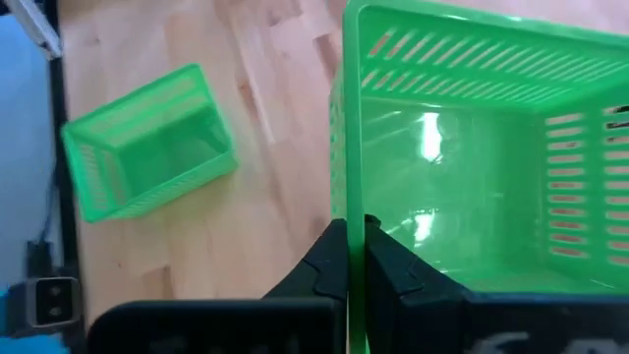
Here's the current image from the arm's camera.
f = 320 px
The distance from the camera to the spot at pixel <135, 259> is 0.330 metres.
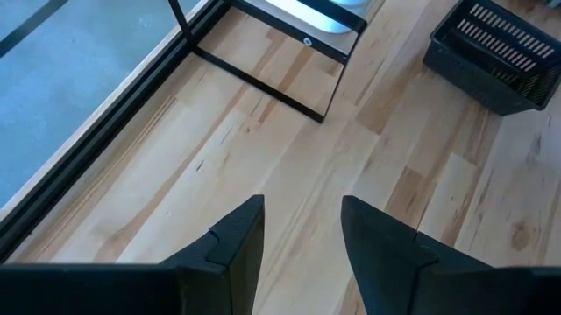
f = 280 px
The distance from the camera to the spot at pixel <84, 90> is 1.341 metres.
